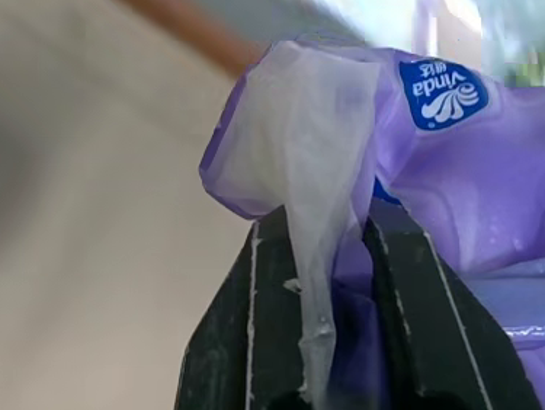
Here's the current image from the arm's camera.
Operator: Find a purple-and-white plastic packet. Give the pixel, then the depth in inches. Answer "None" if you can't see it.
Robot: (505, 159), 4.9 in
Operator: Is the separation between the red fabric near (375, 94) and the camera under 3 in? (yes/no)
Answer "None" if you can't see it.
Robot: None
